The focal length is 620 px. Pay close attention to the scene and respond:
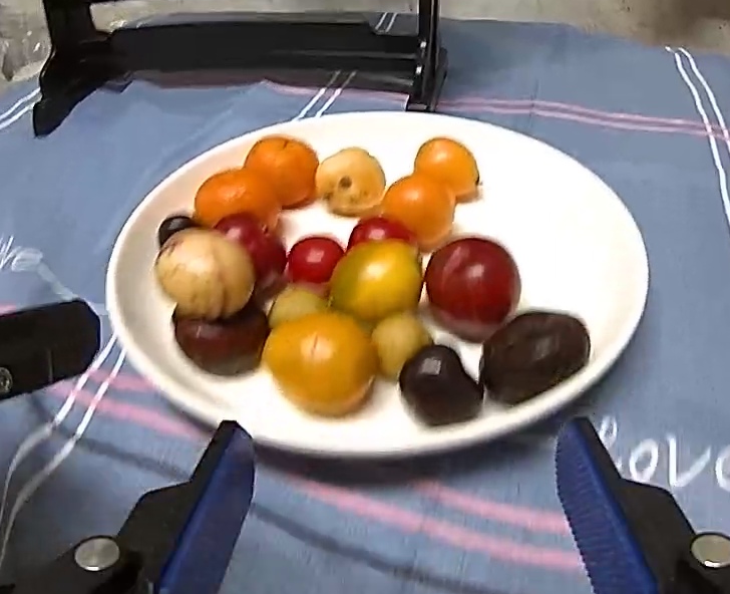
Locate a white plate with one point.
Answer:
(598, 242)

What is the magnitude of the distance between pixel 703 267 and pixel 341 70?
1.191ft

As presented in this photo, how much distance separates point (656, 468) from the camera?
212 millimetres

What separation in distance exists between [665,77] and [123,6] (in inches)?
46.69

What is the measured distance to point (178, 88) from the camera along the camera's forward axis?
1.682 feet

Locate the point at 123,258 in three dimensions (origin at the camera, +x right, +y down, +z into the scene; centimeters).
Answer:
(-11.7, -1.8, 28.3)

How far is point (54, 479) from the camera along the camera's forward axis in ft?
0.74

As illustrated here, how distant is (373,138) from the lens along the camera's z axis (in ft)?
1.25

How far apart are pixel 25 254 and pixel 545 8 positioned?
971 millimetres

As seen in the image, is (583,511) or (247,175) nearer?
(583,511)

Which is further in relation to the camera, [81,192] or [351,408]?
[81,192]

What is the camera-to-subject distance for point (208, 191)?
0.31 metres

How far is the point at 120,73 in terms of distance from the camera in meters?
0.53

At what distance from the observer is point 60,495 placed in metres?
0.22

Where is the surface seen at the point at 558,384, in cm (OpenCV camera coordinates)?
(7.0, 3.2, 21.5)

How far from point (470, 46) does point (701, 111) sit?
228 mm

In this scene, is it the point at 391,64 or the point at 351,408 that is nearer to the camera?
the point at 351,408

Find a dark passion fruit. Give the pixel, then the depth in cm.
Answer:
(532,356), 21.6 cm

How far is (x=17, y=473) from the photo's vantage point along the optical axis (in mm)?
226
